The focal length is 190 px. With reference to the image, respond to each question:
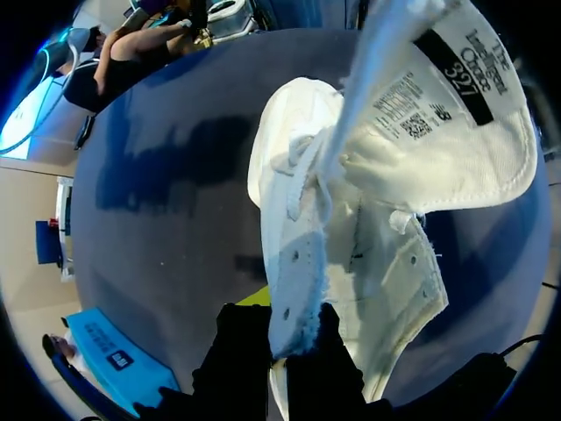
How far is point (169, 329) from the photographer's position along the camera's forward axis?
22.1cm

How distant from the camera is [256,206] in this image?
0.638 ft

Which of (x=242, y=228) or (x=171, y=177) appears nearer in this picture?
(x=242, y=228)

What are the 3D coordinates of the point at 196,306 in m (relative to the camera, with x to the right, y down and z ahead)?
(-0.110, 0.122, 0.208)

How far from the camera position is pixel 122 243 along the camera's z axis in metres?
0.251

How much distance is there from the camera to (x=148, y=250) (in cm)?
23.1

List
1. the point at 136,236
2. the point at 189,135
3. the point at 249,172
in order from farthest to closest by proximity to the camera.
the point at 136,236, the point at 189,135, the point at 249,172

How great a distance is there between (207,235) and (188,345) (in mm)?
189

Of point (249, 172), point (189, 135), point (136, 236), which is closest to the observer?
point (249, 172)

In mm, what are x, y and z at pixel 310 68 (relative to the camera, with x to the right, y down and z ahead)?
(42, -191, 185)

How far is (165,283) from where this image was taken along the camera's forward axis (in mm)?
222

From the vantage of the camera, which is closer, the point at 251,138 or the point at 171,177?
the point at 251,138

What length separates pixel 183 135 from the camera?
8.74 inches

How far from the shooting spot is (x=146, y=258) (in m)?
0.232

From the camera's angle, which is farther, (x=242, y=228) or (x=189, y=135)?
(x=189, y=135)

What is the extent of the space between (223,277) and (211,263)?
2.1 cm

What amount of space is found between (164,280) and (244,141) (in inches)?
8.76

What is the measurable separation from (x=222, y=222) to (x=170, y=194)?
0.094 metres

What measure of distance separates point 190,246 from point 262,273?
0.098m

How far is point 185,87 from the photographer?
0.230m

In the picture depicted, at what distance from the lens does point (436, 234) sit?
0.146 m

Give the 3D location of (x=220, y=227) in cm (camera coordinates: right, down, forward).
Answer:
(-6.6, 1.5, 20.2)

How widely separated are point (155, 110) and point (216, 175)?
216 millimetres
